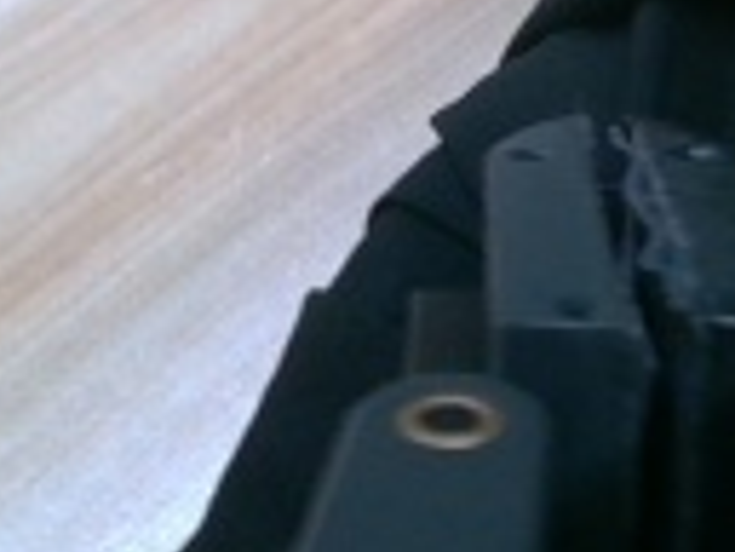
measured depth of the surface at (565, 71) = 14.0 cm
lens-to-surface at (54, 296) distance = 16.8 cm
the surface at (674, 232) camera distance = 9.0 cm
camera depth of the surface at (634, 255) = 9.3 cm
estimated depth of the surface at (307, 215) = 17.3 cm
